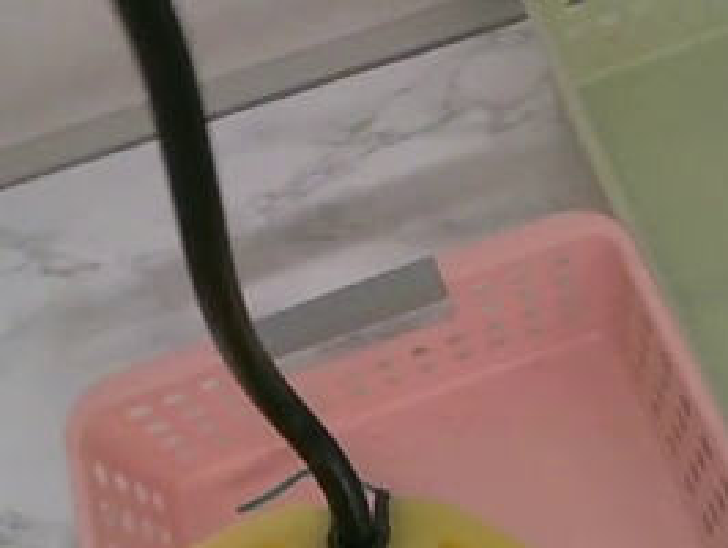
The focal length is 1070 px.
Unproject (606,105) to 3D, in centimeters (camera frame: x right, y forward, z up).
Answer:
(10.9, 47.9, 7.6)

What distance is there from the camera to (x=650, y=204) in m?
0.46

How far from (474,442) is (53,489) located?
0.601ft

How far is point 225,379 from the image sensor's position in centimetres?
39.0

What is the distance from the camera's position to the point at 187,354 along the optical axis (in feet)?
1.25

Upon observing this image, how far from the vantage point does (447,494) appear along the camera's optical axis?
42.2 cm

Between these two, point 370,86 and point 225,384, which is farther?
point 370,86

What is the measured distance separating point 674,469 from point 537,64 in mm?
202

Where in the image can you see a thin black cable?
[173, 108]

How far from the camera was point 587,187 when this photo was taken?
46.9 cm

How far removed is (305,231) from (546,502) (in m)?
0.16

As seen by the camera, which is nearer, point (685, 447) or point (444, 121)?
point (685, 447)

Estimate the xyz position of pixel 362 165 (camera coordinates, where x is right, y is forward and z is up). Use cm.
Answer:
(-0.1, 49.8, 5.1)

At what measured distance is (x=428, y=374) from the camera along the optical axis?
42.8 centimetres

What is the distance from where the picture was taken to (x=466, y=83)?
19.92 inches

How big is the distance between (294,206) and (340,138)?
4.1 cm

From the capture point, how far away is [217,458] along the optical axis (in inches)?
17.39
